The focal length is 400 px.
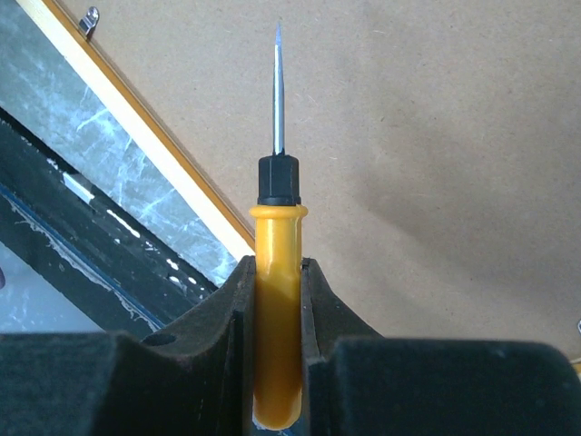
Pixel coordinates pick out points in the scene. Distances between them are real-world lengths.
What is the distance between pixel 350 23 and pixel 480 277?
12.9cm

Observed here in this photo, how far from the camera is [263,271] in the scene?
0.122 m

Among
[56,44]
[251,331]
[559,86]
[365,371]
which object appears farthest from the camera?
[56,44]

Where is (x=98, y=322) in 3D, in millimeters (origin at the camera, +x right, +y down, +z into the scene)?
(-165, 89, 340)

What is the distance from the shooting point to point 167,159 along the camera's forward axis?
0.230m

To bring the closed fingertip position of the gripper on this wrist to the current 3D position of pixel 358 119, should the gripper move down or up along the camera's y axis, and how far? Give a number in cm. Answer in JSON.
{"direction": "up", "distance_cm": 6.3}

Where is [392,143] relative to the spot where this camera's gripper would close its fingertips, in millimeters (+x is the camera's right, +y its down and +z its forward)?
(49, -52, 28)

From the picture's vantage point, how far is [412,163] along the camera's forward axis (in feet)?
0.581

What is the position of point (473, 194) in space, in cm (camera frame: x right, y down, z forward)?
(8.0, -1.0, 17.1)

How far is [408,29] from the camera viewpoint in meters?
0.157

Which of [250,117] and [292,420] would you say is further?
[250,117]

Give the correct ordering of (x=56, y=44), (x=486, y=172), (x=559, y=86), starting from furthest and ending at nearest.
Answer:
(x=56, y=44), (x=486, y=172), (x=559, y=86)

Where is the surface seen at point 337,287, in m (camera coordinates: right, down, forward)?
(0.026, 0.039, 0.221)

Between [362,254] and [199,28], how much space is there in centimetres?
14.1

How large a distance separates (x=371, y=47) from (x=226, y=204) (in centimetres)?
11.6

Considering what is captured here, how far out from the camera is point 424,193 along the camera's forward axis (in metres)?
0.180

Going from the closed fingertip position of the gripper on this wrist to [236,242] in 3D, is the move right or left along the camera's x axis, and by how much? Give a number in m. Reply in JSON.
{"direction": "left", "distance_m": 0.029}

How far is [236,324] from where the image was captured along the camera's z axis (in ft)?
0.277

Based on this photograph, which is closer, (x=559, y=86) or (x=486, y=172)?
(x=559, y=86)

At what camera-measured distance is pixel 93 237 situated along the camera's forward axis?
12.06 inches

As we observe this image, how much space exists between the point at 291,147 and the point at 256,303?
0.106 meters

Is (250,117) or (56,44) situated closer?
(250,117)

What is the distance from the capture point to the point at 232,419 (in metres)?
0.072

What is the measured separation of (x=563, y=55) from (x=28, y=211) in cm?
36.9

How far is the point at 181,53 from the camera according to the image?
204 mm

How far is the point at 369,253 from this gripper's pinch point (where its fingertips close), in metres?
0.070
